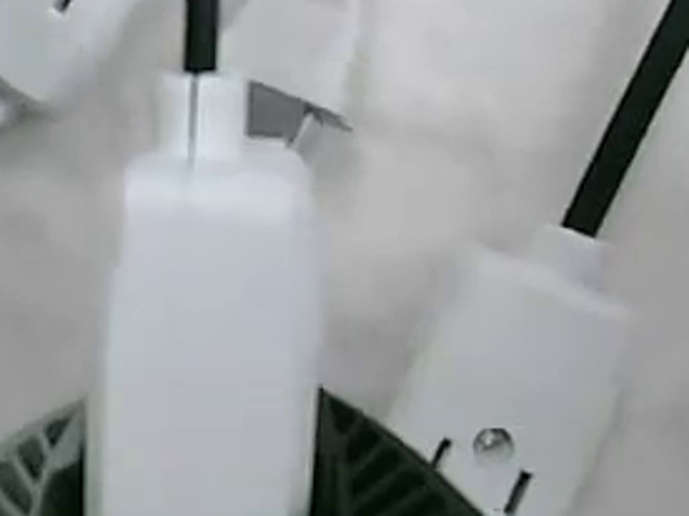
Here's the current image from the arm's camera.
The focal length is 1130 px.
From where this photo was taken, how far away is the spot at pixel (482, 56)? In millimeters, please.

173 millimeters

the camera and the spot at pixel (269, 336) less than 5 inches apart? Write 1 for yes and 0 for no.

1

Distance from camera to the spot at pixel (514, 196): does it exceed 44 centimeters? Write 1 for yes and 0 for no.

0

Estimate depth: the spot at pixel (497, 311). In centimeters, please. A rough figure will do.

16 centimeters

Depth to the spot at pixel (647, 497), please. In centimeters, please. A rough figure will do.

19 centimeters

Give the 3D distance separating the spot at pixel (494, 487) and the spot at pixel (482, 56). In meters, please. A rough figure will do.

0.06 meters

